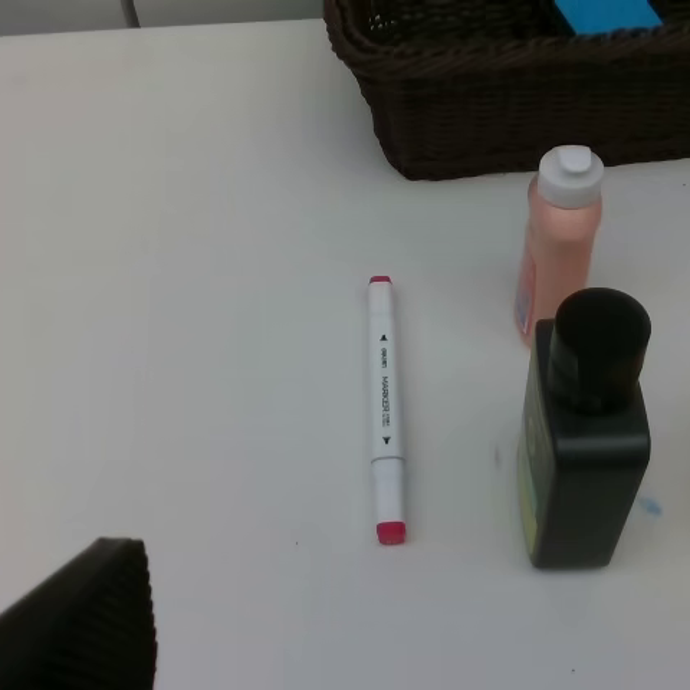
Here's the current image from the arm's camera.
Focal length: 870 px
Horizontally in the photo, is the path from the marker at (383, 411) to the pink bottle at (559, 237) to the right or to the left? Return JSON. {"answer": "right"}
In the picture, would the marker at (383, 411) be moved right or left to get to the dark basket at (581, 101)? Return JSON. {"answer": "right"}
Should the marker at (383, 411) go down or up in the frame in order to reach the dark basket at (581, 101)? Return JSON. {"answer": "up"}
In screen terms, is the pink bottle at (559, 237) up or down from the dark basket at (581, 101)? Return JSON. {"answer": "down"}
